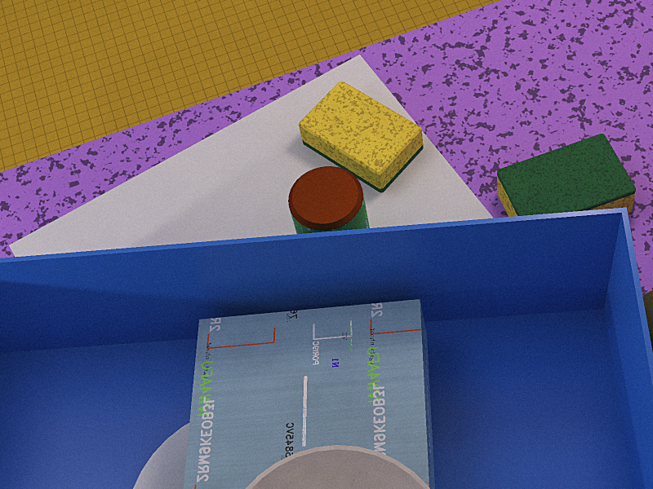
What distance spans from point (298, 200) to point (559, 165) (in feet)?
0.85

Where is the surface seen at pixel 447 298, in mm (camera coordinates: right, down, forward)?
(107, 48, 1004)

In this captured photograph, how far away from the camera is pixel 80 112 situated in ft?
6.81

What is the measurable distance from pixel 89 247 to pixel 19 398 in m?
0.17

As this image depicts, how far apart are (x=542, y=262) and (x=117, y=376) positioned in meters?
0.41

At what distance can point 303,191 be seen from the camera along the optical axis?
38.94 inches

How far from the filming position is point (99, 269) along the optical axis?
3.106ft

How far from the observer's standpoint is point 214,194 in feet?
3.77

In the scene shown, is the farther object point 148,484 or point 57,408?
point 57,408

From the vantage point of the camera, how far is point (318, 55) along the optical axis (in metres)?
2.07

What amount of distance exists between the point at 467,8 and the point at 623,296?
1.27m

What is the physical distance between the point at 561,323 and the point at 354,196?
0.23 meters

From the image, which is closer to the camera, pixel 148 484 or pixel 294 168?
pixel 148 484

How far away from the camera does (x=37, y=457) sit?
1.02 m

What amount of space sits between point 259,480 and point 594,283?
379mm

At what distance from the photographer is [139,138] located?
1.20 m

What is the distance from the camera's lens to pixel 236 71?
207.8 cm

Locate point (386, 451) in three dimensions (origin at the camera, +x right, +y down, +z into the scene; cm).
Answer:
(4.7, 16.2, 88.4)

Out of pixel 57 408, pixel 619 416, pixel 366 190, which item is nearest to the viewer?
pixel 619 416

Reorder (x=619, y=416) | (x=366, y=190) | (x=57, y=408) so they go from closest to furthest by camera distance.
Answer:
(x=619, y=416) < (x=57, y=408) < (x=366, y=190)

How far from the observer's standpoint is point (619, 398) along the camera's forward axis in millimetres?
973

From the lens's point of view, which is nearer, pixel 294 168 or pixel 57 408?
pixel 57 408

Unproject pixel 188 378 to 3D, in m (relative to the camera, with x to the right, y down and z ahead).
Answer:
(-0.128, 0.124, 1.045)
